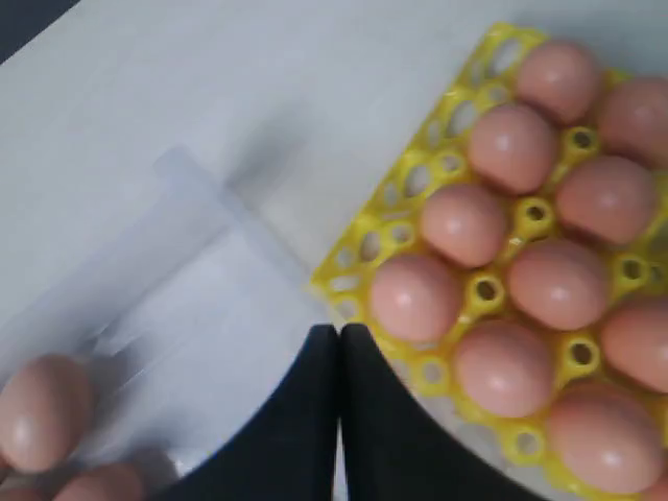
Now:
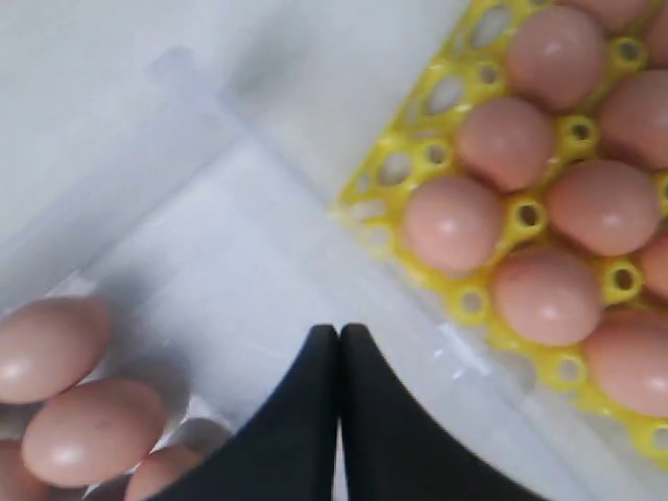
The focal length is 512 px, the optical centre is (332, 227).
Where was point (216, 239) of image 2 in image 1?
[213, 308]
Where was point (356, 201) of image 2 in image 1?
[334, 276]
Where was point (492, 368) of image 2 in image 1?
hidden
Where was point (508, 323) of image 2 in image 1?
[469, 394]
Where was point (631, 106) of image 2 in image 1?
[580, 191]
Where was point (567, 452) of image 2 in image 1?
out of view
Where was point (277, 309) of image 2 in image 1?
[264, 375]
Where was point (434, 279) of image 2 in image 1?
[402, 349]
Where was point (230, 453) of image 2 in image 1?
on the gripper
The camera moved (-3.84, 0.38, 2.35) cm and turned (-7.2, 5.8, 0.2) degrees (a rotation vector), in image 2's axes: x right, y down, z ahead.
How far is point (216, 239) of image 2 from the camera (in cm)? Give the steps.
Match in image 1: (213, 308)
Lens distortion: small
With the camera's turn undone = (213, 308) rotated by (7.2, -5.8, -0.2) degrees = (159, 245)
Shift in x = 159 - 216 = -57 px
Pixels from centre = 159 - 332 = -173 px
Depth = (focal length * move right - pixels from centre * move ahead) / shift = (512 * (-3.84) - (-173) * 2.35) / (-57) = (-1966.08 - (-406.55)) / (-57) = -1559.53 / (-57) = 27.4 cm
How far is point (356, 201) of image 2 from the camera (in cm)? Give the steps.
Match in image 1: (334, 276)
Lens distortion: small
With the camera's turn undone = (334, 276) rotated by (7.2, -5.8, -0.2) degrees = (282, 212)
Shift in x = 282 - 356 = -74 px
Pixels from centre = 282 - 332 = -50 px
Depth = (focal length * move right - pixels from centre * move ahead) / shift = (512 * (-3.84) - (-50) * 2.35) / (-74) = (-1966.08 - (-117.5)) / (-74) = -1848.58 / (-74) = 25.0 cm
